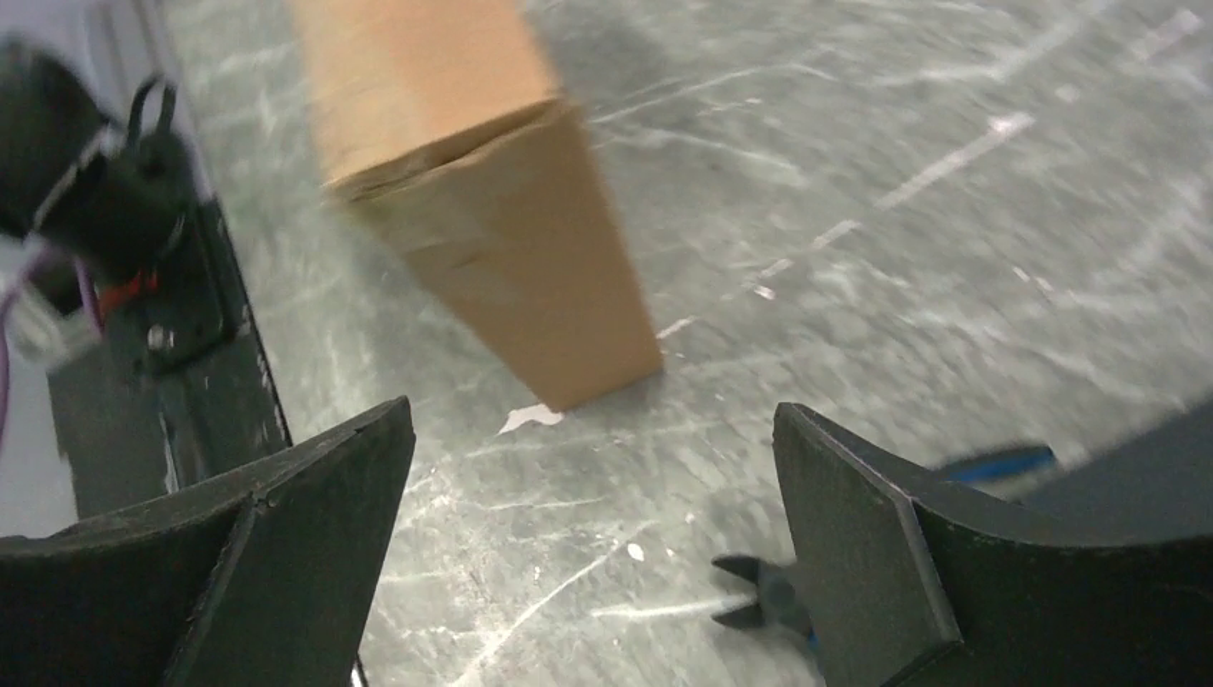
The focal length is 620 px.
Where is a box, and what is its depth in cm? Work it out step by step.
Location: (452, 143)
Opposite edges: (365, 227), (588, 149)
Size in pixels = sqrt((588 - 365)**2 + (227 - 149)**2) = 236 px
Physical size ~ 6.0 cm
Distance = focal length * physical size / size in pixels = 620 * 6.0 / 236 = 15.8 cm
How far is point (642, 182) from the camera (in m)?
0.36
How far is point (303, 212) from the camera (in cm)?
39.6
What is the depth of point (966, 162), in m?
0.33
